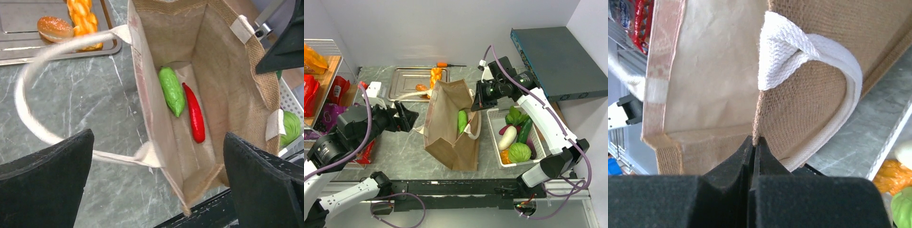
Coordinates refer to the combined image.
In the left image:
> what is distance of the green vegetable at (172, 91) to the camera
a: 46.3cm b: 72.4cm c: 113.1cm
a
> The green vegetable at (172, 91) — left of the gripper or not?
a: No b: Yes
a
